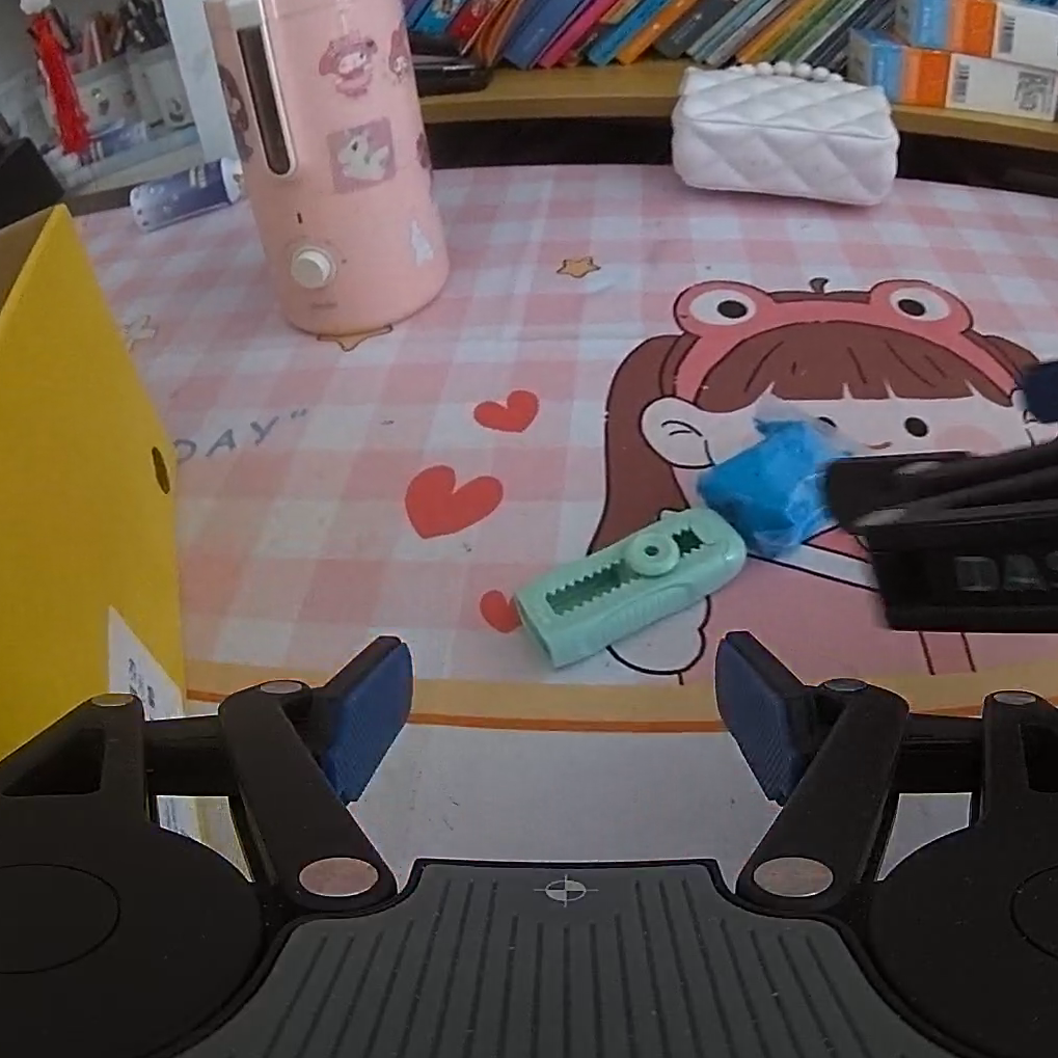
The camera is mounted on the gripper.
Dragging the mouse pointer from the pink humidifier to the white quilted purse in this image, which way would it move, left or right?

Right.

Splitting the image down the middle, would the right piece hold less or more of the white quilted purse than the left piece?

More.

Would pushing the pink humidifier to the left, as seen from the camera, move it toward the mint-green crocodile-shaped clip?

No.

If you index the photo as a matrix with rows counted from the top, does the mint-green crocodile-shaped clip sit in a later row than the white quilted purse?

Yes.

